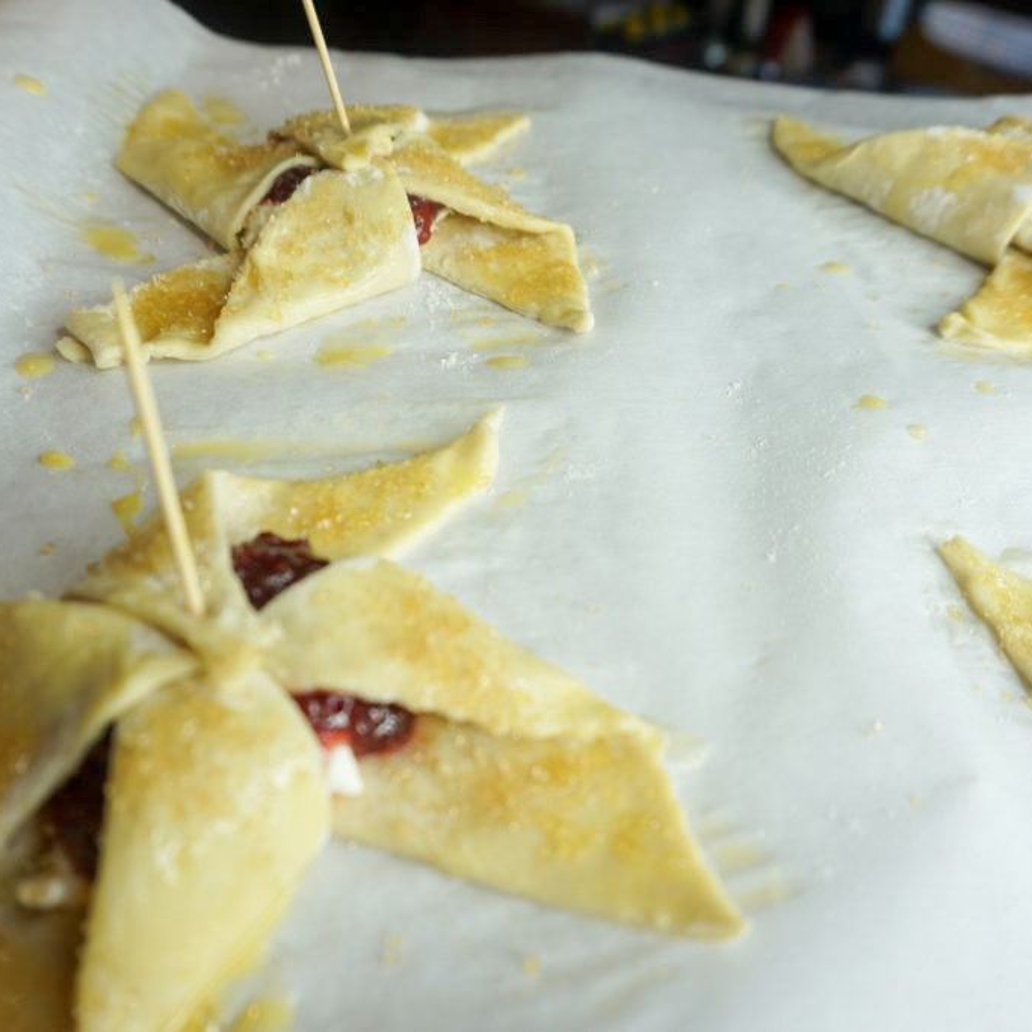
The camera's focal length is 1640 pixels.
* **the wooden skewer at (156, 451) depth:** 207 millimetres
